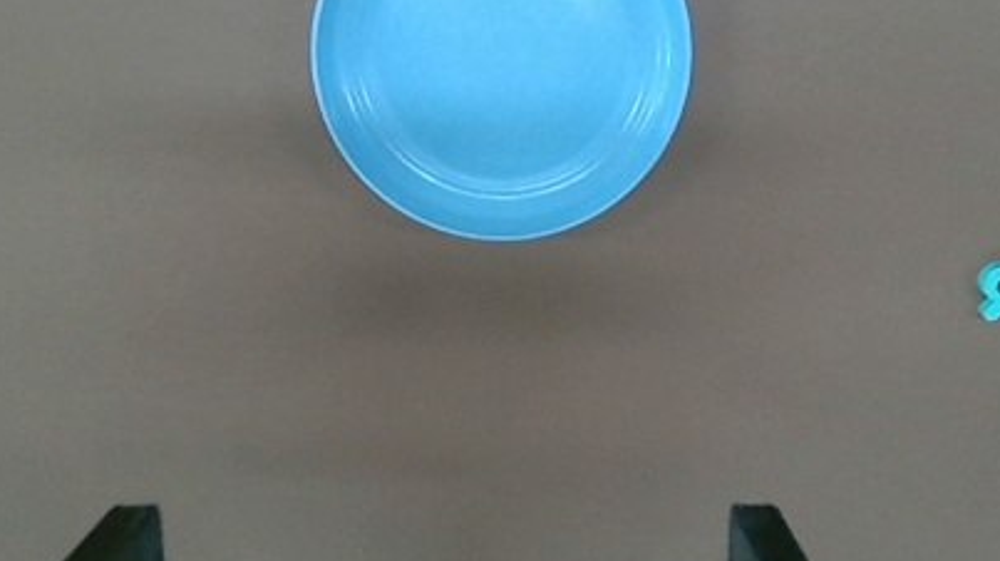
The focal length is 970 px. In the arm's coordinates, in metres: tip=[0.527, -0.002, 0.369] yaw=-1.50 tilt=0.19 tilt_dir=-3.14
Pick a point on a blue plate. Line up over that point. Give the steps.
Blue plate: pixel (504, 53)
Spot straight below the gripper: (498, 85)
Error right in the image ≈ 0.003 m
Error up in the image ≈ 0.017 m
Image right, in the arm's axes = (cos(yaw), sin(yaw)) = (cos(-1.50), sin(-1.50)) = (0.071, -0.997)
Image up, in the arm's axes = (-sin(yaw), cos(yaw)) = (0.997, 0.071)
Move = error right × image right + error up × image up = 0.003 × (0.071, -0.997) + 0.017 × (0.997, 0.071) = (0.017, -0.002) m
New position = tip + move = (0.527, -0.002) + (0.017, -0.002) = (0.544, -0.004) m
Distance to move = √(0.017² + (-0.002)²) = 0.017 m
Lined up to begin with (within 0.02 m)? 0.017 < 0.02, so yes
